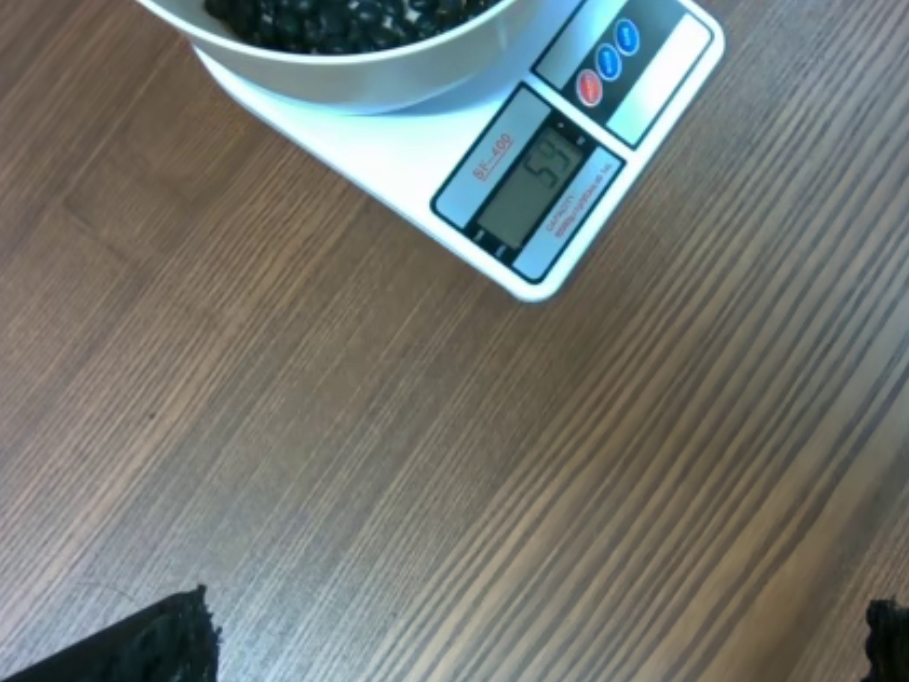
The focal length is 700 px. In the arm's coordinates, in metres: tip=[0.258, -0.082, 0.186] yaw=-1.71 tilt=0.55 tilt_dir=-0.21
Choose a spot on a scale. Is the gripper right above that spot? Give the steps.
Scale: at (504, 162)
Spot straight below the gripper: (533, 514)
Offset right in the image ≈ -0.014 m
Offset up in the image ≈ 0.143 m
Image right, in the arm's axes = (cos(yaw), sin(yaw)) = (cos(-1.71), sin(-1.71)) = (-0.139, -0.990)
Image up, in the arm's axes = (-sin(yaw), cos(yaw)) = (0.990, -0.139)
Move = offset right * image right + offset up * image up = -0.014 * (-0.139, -0.990) + 0.143 * (0.990, -0.139) = (0.144, -0.006) m
New position = tip + move = (0.258, -0.082) + (0.144, -0.006) = (0.402, -0.088) m
Length of the move = sqrt(0.144^2 + (-0.006)^2) = 0.144 m
Lined up (within 0.02 m)? 0.144 >= 0.02, so no
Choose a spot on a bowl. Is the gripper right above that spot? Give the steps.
Bowl: at (370, 83)
Spot straight below the gripper: (533, 514)
Offset right in the image ≈ -0.053 m
Offset up in the image ≈ 0.140 m
Image right, in the arm's axes = (cos(yaw), sin(yaw)) = (cos(-1.71), sin(-1.71)) = (-0.139, -0.990)
Image up, in the arm's axes = (-sin(yaw), cos(yaw)) = (0.990, -0.139)
Move = offset right * image right + offset up * image up = -0.053 * (-0.139, -0.990) + 0.140 * (0.990, -0.139) = (0.146, 0.033) m
New position = tip + move = (0.258, -0.082) + (0.146, 0.033) = (0.404, -0.049) m
Length of the move = sqrt(0.146^2 + 0.033^2) = 0.150 m
Lined up (within 0.02 m)? 0.150 >= 0.02, so no
